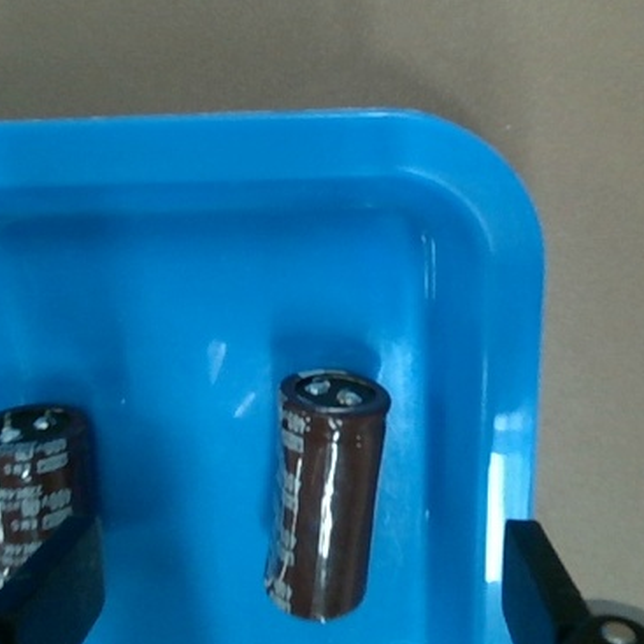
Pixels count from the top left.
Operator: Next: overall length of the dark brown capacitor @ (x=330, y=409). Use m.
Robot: 0.066
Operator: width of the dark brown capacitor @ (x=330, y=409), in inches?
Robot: 1.0
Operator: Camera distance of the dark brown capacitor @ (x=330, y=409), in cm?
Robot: 16.4
